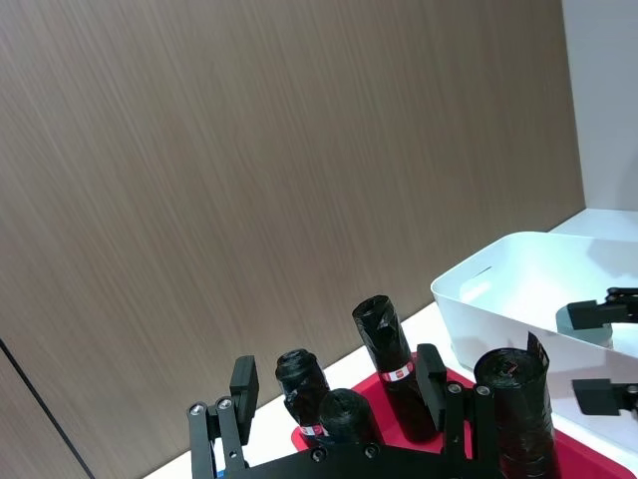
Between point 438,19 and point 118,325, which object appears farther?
point 438,19

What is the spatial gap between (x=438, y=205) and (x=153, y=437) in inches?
21.71

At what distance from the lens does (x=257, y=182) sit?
533 millimetres

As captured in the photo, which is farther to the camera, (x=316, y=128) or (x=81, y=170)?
(x=316, y=128)

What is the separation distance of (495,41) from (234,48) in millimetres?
462

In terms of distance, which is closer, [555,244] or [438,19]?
[555,244]

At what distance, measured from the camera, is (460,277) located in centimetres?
53.4

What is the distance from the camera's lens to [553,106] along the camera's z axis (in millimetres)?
759

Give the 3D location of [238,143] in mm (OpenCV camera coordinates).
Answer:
(-108, -120, 516)

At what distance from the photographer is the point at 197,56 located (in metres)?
0.481

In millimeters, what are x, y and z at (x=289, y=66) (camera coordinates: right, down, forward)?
(-42, -228, 531)

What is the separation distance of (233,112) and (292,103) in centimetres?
8.3

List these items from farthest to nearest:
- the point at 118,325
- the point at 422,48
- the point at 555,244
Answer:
the point at 422,48 > the point at 555,244 > the point at 118,325

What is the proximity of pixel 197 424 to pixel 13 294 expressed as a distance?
0.404 m

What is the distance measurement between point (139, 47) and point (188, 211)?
198 mm

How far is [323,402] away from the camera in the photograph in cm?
29.2

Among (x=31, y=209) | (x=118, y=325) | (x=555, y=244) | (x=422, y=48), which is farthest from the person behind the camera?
(x=422, y=48)

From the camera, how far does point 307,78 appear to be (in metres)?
0.543

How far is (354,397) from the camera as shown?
0.940ft

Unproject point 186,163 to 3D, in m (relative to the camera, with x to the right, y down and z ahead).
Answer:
(-0.168, -0.089, 0.491)

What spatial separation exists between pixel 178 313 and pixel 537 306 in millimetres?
503

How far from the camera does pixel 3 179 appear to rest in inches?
16.30

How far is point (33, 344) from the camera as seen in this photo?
44.4 centimetres
